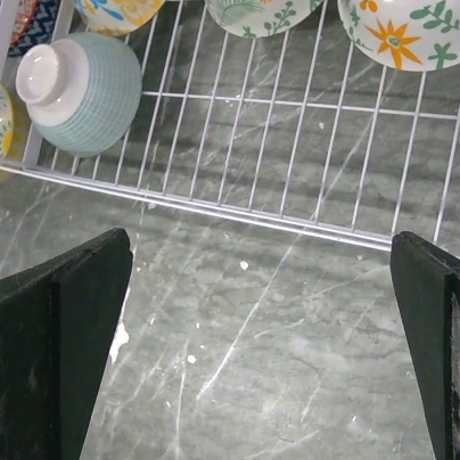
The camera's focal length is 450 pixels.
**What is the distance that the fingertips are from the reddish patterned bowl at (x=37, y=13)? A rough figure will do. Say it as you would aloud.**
Seventeen inches

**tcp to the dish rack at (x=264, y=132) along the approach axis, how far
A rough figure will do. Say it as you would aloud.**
Seven inches

